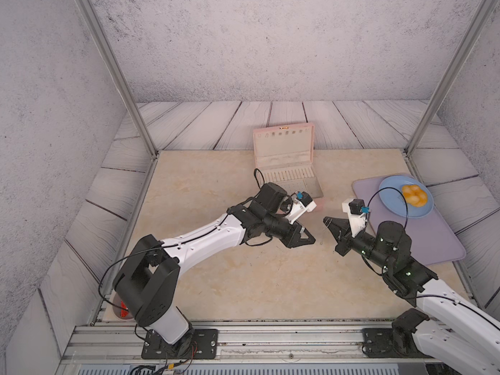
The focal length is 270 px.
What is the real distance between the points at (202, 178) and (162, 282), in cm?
72.4
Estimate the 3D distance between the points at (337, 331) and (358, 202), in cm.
40.3
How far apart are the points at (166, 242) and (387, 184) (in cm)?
89.3
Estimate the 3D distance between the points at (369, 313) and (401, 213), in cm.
37.1
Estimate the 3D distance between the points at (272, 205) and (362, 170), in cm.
64.9
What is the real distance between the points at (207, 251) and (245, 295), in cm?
39.1
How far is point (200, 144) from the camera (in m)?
1.254
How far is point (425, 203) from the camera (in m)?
1.016
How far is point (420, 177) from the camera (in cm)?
119.6
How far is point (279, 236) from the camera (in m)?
0.709
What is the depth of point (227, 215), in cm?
58.2
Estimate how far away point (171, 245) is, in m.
0.475
